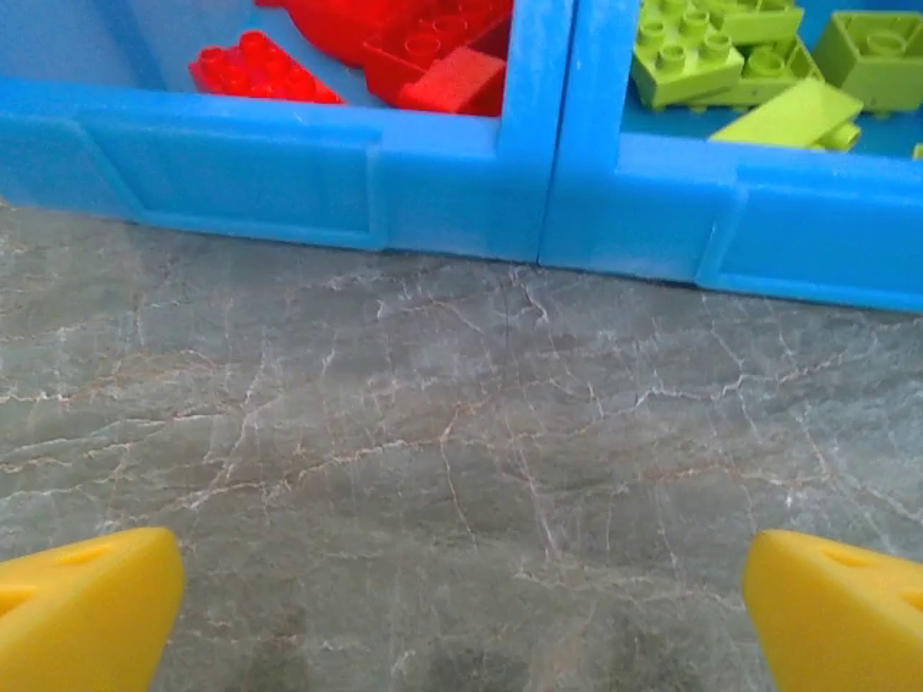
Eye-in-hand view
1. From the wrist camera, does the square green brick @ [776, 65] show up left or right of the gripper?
right
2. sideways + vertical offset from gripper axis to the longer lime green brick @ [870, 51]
right by 14.6 cm, then up by 8.0 cm
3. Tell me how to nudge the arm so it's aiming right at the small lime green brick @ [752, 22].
right by 10.4 cm, then up by 8.9 cm
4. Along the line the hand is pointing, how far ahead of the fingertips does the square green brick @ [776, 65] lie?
around 16.9 cm
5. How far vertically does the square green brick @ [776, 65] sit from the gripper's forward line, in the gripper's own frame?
up by 7.5 cm
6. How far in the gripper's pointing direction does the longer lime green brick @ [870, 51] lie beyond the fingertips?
around 16.3 cm
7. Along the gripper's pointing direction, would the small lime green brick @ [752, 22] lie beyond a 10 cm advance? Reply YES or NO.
YES
